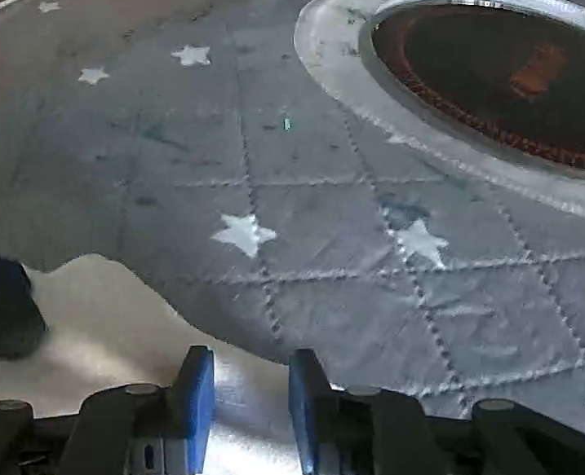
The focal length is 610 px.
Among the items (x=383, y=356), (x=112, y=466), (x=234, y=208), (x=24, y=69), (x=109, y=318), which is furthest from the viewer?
(x=24, y=69)

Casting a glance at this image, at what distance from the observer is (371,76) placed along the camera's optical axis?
0.341 m

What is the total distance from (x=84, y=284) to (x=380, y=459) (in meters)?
0.136

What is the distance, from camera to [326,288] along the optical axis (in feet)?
0.720

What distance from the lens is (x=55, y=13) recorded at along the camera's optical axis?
0.386 metres

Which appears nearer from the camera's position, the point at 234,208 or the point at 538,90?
the point at 234,208

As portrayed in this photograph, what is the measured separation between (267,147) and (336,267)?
80mm

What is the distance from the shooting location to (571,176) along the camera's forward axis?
28.6 centimetres

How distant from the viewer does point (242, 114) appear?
0.982ft

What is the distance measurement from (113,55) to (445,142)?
0.649 feet

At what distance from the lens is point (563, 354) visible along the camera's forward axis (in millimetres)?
203

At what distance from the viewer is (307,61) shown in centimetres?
34.5

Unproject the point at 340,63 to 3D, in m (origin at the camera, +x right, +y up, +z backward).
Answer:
(0.029, 0.103, -0.348)

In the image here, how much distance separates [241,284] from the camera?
0.217 meters

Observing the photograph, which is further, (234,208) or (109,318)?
(234,208)

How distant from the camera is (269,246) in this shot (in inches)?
9.15

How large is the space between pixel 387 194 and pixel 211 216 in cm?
7.7

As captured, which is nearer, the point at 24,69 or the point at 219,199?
the point at 219,199

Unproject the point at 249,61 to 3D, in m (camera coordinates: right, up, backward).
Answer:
(-0.024, 0.102, -0.340)

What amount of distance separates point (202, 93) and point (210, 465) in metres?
0.208

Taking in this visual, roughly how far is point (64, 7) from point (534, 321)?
0.368 m

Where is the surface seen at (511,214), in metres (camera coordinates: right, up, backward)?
(0.098, 0.010, -0.257)

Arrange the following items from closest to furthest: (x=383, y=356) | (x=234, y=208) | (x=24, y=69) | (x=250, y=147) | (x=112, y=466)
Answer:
(x=112, y=466)
(x=383, y=356)
(x=234, y=208)
(x=250, y=147)
(x=24, y=69)
